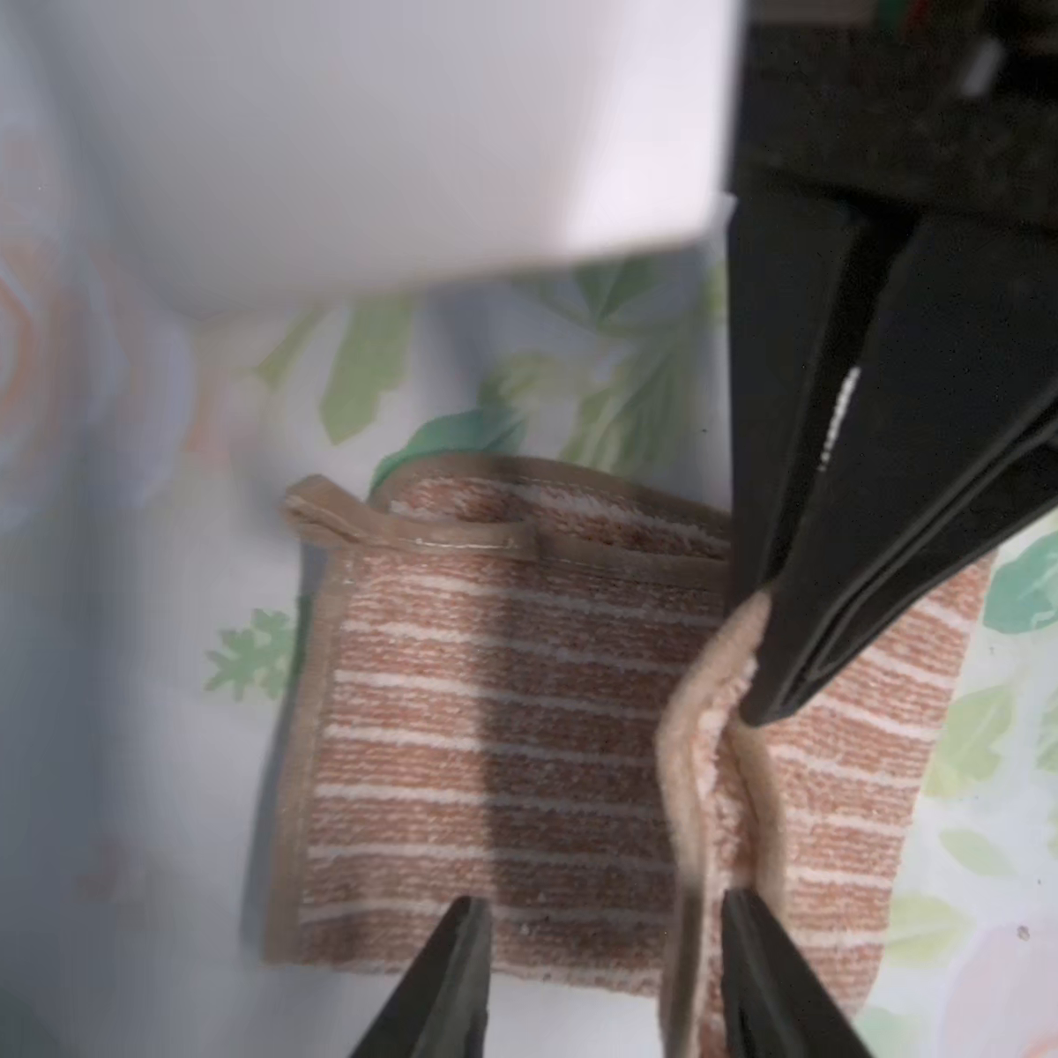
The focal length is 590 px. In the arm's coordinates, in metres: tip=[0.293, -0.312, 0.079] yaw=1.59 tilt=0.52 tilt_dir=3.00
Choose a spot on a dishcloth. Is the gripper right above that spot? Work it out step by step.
Dishcloth: at (521, 607)
Going straight down, the gripper lands at: (592, 771)
Error right in the picture ~ -0.018 m
Error up in the picture ~ 0.039 m
Picture right, in the arm's axes = (cos(yaw), sin(yaw)) = (cos(1.59), sin(1.59)) = (-0.019, 1.000)
Picture up, in the arm's axes = (-sin(yaw), cos(yaw)) = (-1.000, -0.019)
Move = error right * picture right + error up * picture up = -0.018 * (-0.019, 1.000) + 0.039 * (-1.000, -0.019) = (-0.039, -0.019) m
Goal = tip + move = (0.293, -0.312) + (-0.039, -0.019) = (0.254, -0.331) m
Length of the move = sqrt((-0.039)**2 + (-0.019)**2) = 0.043 m
Lined up (within 0.02 m)? 0.043 >= 0.02, so no
